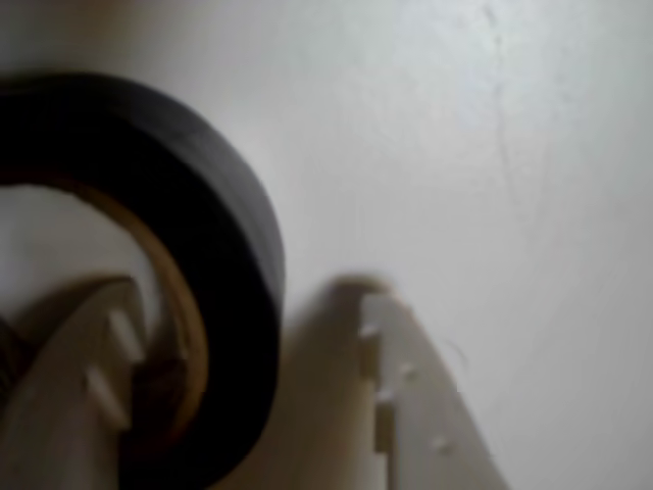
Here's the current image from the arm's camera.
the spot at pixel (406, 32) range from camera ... 10 cm
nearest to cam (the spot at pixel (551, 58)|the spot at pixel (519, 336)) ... the spot at pixel (551, 58)
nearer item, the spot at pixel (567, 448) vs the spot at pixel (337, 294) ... the spot at pixel (337, 294)
